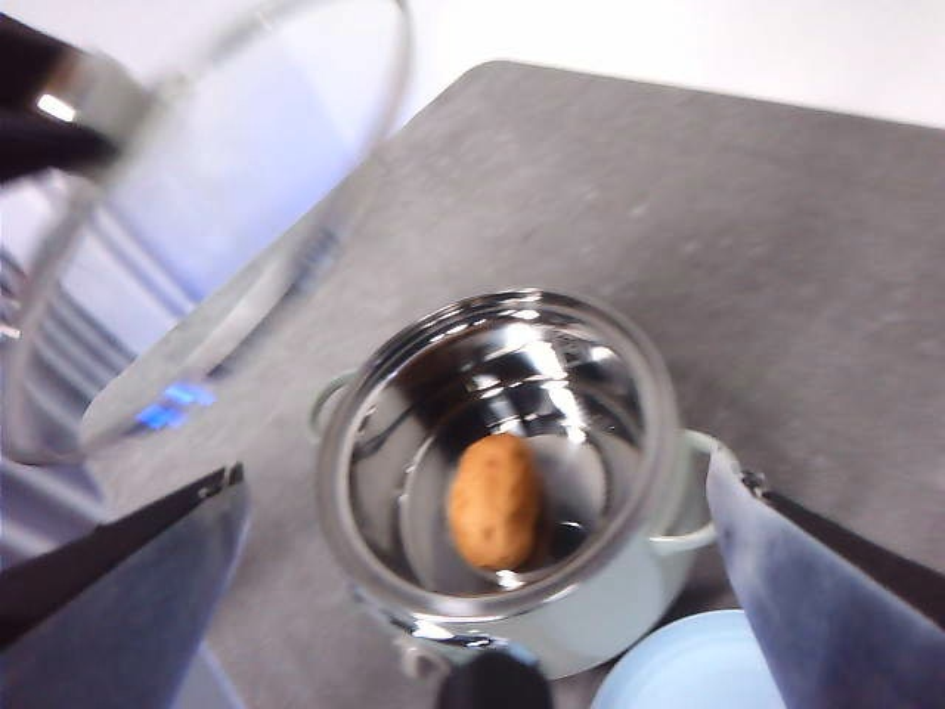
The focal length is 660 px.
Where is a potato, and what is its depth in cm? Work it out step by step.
Location: (493, 505)
Endpoints: (494, 436), (494, 569)
Apparent size = 569 - 436 = 133 px
Real size: about 8.5 cm
Depth = focal length * real size / apparent size = 660 * 8.5 / 133 = 42.2 cm
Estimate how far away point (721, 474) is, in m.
0.128
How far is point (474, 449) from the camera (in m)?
0.455
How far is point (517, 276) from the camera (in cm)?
69.1
